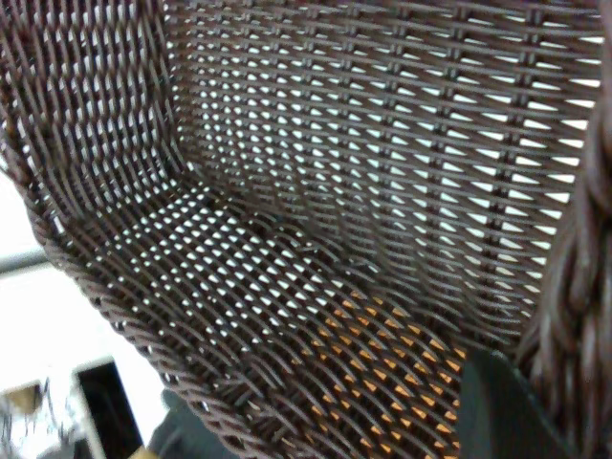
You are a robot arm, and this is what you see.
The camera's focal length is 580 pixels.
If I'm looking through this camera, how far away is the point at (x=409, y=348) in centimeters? 23.2
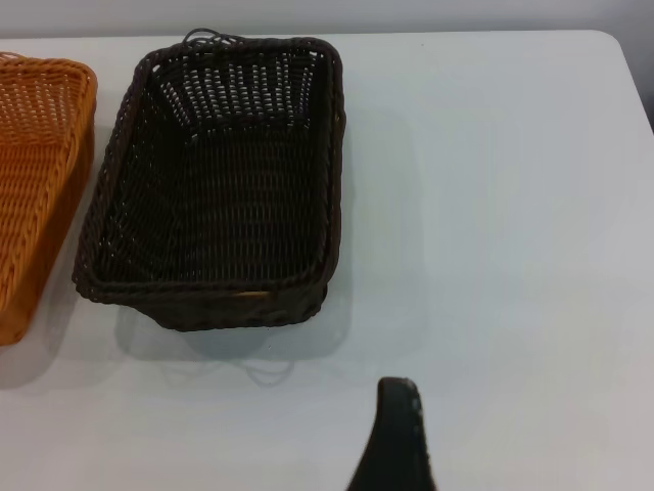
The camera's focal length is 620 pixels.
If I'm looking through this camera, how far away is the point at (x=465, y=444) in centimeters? 46.3
